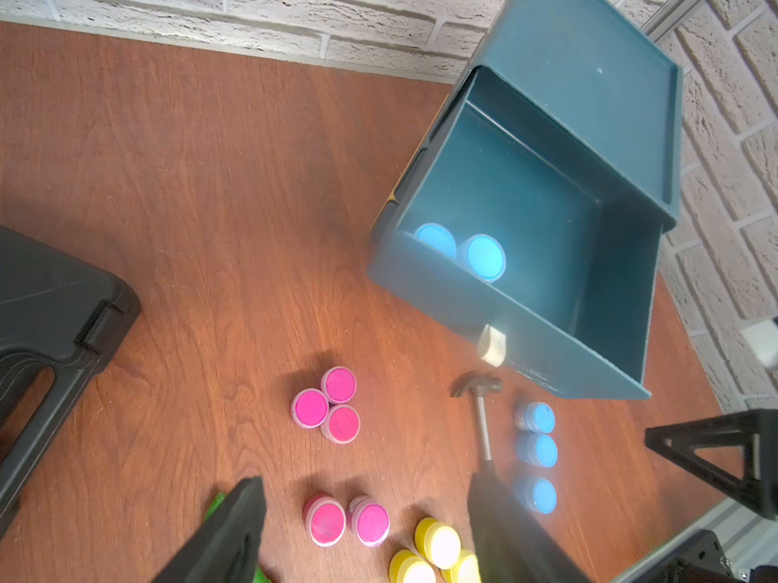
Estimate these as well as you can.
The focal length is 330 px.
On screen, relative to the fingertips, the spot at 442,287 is higher.
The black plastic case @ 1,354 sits 27.9cm from the gripper's fingertips.
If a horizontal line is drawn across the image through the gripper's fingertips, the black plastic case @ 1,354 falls above it.
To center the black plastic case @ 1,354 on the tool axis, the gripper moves 24.9cm left and 4.2cm down.
